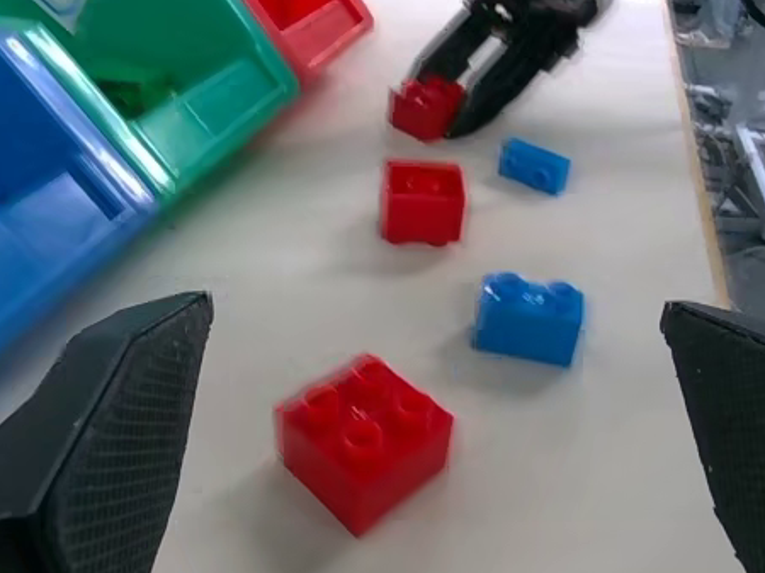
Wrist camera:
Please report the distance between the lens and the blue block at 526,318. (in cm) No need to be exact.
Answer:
The camera is 20 cm from the blue block at 526,318.
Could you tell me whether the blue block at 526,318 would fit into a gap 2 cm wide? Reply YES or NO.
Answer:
NO
